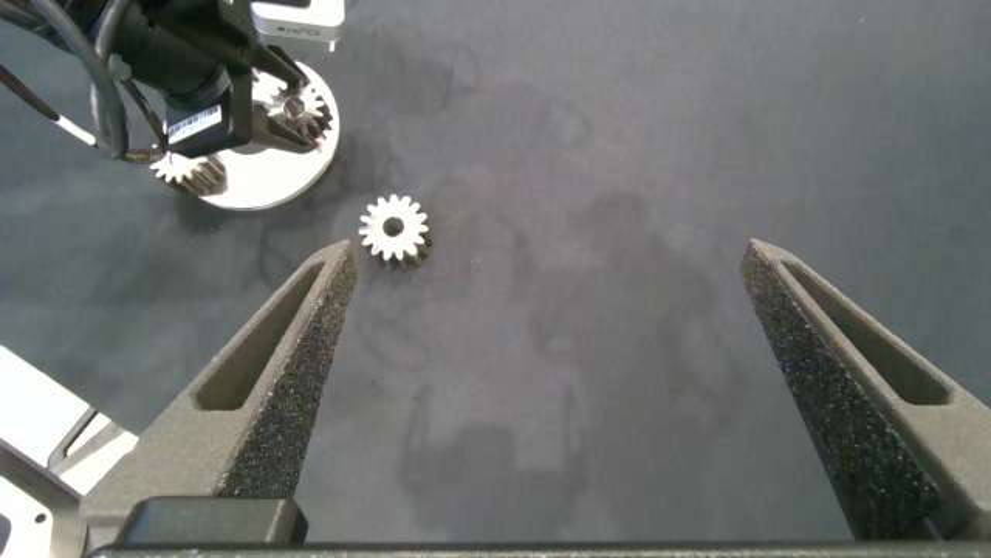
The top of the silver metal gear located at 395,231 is 3 centimetres above the table.
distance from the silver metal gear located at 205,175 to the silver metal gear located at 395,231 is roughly 14 centimetres
